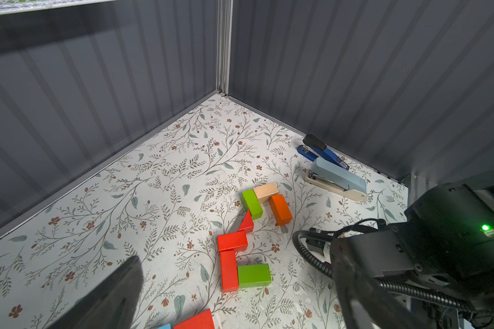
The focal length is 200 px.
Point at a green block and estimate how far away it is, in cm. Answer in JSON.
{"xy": [253, 274], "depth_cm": 36.0}
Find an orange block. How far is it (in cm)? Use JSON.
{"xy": [281, 210], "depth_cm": 45.2}
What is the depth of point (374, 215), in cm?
49.8
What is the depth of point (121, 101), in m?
0.517
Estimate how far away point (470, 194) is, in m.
0.182
